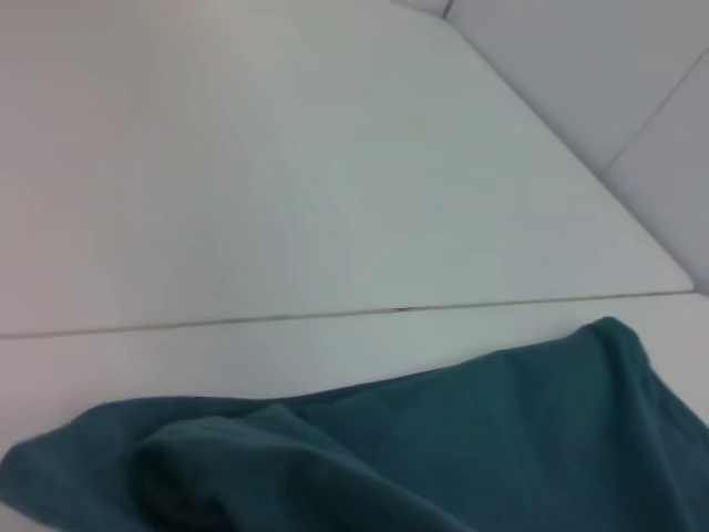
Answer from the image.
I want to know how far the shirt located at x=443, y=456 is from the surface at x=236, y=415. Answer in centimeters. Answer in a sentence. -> Taking depth into account, the shirt located at x=443, y=456 and the surface at x=236, y=415 are 13.0 centimetres apart.
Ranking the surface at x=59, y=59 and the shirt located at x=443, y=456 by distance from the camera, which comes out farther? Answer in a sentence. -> Of the surface at x=59, y=59 and the shirt located at x=443, y=456, the more remote from the camera is the surface at x=59, y=59.
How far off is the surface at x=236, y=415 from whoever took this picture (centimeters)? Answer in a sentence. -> The image puts the surface at x=236, y=415 at a depth of 35.3 centimetres.
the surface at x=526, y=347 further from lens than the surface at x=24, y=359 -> yes
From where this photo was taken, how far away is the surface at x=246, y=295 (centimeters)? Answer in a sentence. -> The camera sees the surface at x=246, y=295 at a depth of 42.3 centimetres.
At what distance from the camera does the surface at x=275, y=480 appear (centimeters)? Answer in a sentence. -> The distance from the camera to the surface at x=275, y=480 is 31.9 centimetres.
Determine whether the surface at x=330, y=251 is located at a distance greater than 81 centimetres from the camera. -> no
